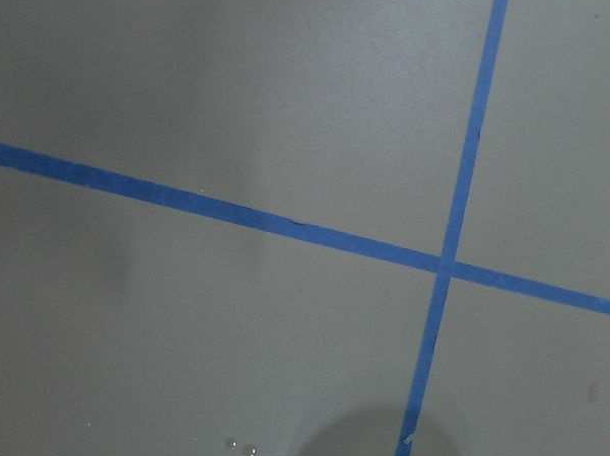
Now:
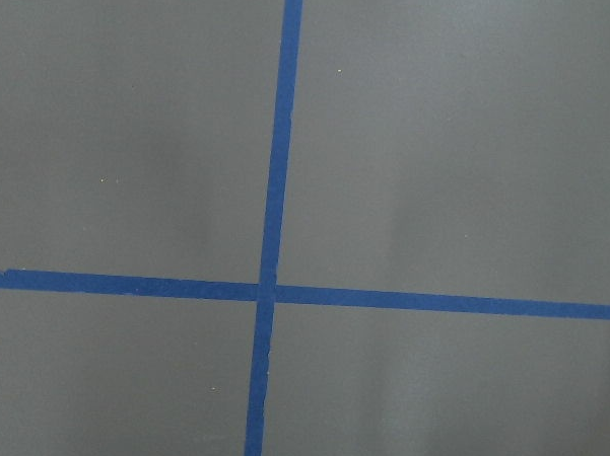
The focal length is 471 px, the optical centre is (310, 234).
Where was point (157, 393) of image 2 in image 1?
out of view
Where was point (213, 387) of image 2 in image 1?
out of view
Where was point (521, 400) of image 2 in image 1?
[1, 290]
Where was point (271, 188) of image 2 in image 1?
out of view
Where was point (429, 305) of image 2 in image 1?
out of view
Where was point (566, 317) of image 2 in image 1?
[93, 188]
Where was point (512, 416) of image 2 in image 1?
out of view
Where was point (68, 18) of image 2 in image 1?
out of view
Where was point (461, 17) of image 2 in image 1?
out of view
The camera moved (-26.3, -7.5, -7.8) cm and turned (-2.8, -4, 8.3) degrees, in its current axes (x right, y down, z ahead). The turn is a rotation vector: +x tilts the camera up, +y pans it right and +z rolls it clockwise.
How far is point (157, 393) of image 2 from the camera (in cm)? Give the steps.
Match in image 1: out of view, so can't triangulate
Depth ≈ 25.9 cm
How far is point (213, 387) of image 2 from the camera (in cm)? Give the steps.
Match in image 1: out of view, so can't triangulate
Depth ≈ 26.5 cm
